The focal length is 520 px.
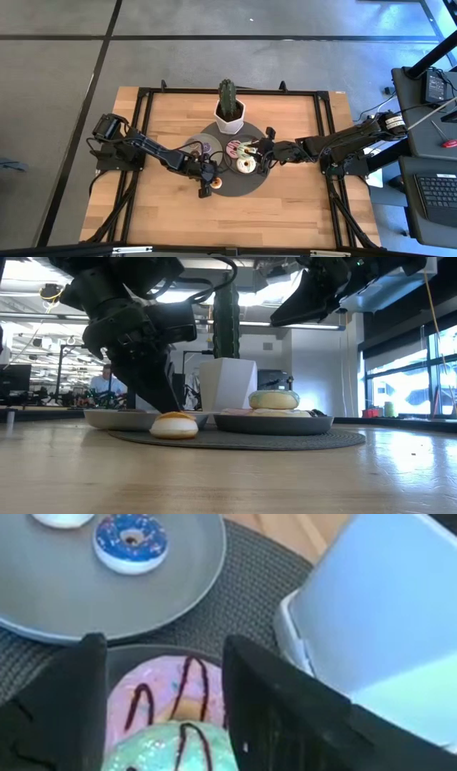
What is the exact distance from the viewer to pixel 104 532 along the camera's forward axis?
0.33 m

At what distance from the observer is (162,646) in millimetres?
289

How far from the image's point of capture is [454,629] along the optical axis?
0.757ft

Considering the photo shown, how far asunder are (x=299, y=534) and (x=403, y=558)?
19.1cm

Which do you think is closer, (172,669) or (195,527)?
(172,669)

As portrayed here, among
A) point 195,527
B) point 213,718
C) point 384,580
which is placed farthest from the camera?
point 195,527

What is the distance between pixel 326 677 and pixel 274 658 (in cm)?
20.7

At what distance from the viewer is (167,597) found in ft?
1.09

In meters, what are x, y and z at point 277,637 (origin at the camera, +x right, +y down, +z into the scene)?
(0.029, -0.004, 0.344)

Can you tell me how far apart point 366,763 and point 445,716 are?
23.6cm

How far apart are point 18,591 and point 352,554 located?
19.5 centimetres

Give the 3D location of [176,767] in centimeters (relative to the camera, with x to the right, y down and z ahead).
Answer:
(-2.2, 5.0, 21.4)

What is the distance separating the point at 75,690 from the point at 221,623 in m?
0.27

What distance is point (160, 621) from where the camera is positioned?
31.1 cm

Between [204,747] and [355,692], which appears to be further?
[355,692]

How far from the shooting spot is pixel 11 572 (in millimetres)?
313

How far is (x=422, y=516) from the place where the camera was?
222 millimetres

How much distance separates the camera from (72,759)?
0.07 m

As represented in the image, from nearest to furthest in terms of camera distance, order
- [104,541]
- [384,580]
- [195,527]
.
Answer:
[384,580]
[104,541]
[195,527]

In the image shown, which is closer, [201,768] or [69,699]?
[69,699]

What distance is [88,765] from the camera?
0.270 ft

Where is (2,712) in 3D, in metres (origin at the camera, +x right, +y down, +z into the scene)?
(-0.030, 0.010, 0.067)

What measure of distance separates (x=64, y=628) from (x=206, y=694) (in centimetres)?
9.6
